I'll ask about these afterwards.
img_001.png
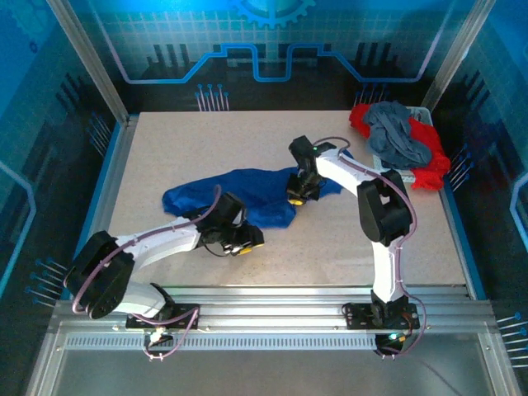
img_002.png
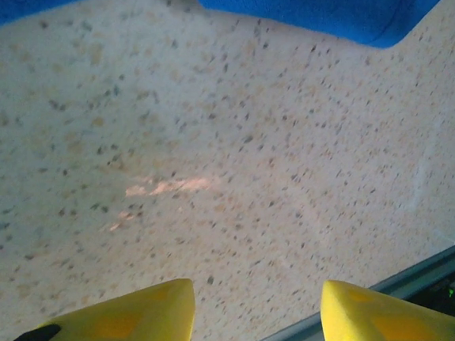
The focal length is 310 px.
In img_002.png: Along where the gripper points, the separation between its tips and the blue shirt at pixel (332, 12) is 2.9 inches.
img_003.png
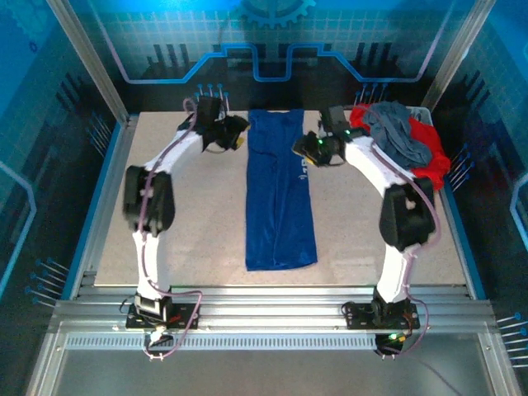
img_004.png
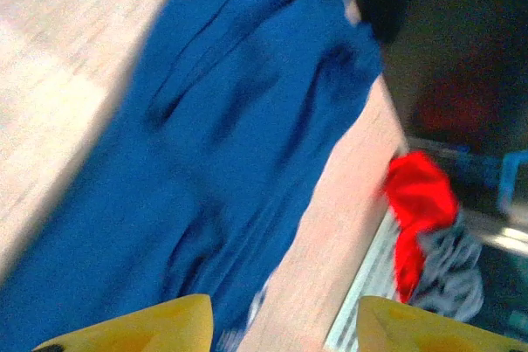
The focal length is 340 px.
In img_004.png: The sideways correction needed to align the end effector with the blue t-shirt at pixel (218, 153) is 1.9 inches left.
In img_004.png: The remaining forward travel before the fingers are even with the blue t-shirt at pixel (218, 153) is 6.2 inches.
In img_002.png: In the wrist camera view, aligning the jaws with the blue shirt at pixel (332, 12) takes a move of 1.2 inches right and 3.1 inches up.
